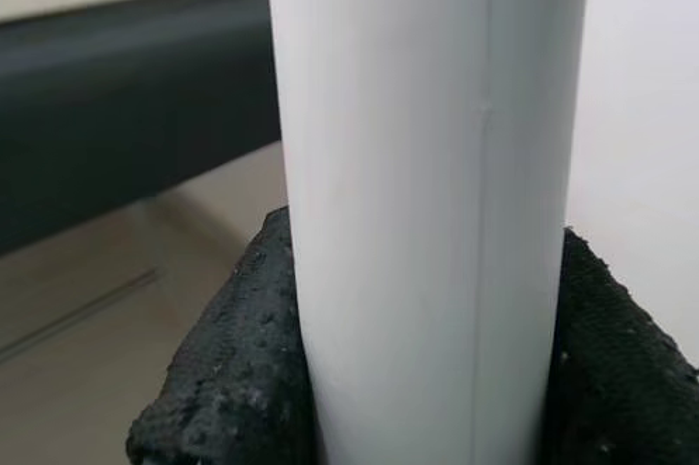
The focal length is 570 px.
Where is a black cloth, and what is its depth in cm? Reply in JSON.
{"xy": [49, 121], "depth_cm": 26.8}
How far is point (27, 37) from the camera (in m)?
0.28
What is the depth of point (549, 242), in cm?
6.1
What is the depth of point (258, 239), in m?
0.08
